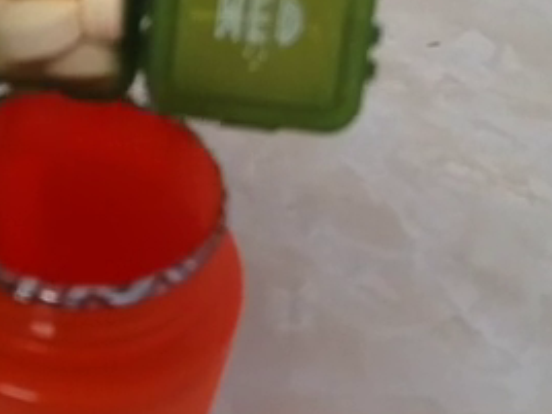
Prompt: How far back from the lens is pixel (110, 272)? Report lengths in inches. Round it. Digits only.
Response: 5

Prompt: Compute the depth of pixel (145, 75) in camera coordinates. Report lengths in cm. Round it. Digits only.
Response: 14

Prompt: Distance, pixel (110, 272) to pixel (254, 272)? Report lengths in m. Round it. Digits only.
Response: 0.14

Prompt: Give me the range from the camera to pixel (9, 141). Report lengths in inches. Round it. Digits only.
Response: 6

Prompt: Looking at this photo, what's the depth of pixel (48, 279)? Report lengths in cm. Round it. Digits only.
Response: 13

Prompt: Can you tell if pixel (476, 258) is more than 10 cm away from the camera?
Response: Yes

